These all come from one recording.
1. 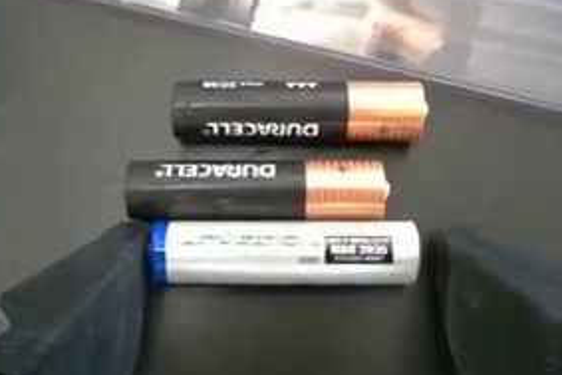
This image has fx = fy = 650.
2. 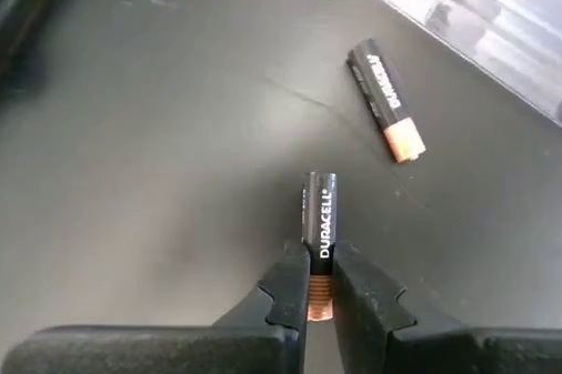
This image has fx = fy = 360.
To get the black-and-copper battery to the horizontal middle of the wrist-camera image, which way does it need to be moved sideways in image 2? Left.
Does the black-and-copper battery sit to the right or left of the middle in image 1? Left.
